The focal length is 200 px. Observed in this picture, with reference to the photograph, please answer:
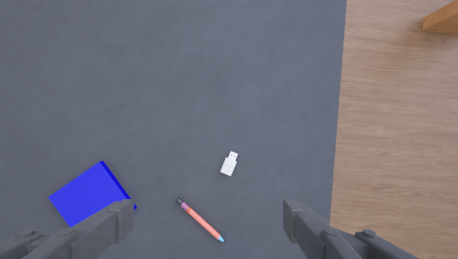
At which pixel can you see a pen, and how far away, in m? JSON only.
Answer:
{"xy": [199, 219], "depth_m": 0.306}

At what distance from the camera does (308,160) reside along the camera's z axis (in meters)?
0.324

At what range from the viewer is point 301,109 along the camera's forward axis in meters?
0.325

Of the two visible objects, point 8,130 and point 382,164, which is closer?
point 8,130

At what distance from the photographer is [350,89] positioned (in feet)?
3.435

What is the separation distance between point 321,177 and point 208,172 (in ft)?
0.610

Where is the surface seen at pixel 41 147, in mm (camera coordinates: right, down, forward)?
(-288, 28, 302)

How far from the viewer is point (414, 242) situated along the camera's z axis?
3.452 ft

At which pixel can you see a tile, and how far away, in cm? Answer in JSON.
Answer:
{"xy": [88, 194], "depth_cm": 29.6}

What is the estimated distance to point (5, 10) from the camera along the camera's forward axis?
302 millimetres

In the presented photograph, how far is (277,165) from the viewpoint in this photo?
321 mm

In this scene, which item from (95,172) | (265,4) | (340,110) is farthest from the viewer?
(340,110)

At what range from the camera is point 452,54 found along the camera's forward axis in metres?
1.081

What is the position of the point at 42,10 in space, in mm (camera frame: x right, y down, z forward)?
(-290, -185, 305)

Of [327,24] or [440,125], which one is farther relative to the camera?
[440,125]

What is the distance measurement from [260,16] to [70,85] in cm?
32.2

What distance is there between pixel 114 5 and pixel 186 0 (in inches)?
4.49

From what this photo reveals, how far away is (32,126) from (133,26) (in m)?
0.220

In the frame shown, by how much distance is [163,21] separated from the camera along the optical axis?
315 mm

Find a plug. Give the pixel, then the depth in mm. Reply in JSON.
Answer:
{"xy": [228, 163], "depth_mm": 309}
